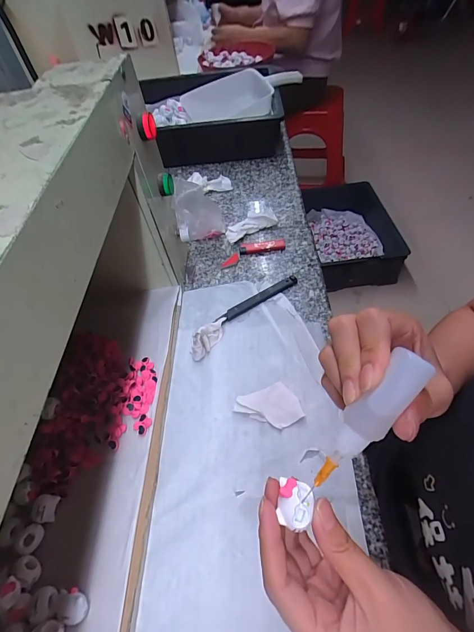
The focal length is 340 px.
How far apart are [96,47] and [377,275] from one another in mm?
1475

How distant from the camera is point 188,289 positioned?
1.790ft

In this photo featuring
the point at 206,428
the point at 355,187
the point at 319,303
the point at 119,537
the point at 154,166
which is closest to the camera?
the point at 119,537

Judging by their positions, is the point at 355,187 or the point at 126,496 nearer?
the point at 126,496

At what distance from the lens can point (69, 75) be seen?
0.357 m

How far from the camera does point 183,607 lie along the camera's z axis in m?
0.296

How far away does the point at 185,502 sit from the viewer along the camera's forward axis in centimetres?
34.9

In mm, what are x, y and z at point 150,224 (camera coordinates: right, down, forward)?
(-111, -117, 438)

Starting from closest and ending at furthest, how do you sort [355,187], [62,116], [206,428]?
[62,116] < [206,428] < [355,187]

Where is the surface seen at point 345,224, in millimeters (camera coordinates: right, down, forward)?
(656, -551, 2064)

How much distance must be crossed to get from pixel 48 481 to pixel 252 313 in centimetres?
31.5

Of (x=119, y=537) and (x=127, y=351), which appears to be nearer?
(x=119, y=537)

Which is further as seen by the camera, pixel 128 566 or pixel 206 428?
pixel 206 428

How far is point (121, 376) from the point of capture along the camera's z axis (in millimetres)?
423

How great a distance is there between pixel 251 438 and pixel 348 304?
1.382m

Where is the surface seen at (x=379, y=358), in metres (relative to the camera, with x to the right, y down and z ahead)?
(0.074, 0.022, 0.177)

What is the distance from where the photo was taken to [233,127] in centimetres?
80.5

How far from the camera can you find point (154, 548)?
0.329 metres

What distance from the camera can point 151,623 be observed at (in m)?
0.294

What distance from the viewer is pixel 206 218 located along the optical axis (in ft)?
2.005

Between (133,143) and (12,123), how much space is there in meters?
0.125

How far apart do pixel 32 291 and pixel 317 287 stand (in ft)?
1.344

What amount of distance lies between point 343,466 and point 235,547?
13.1 cm
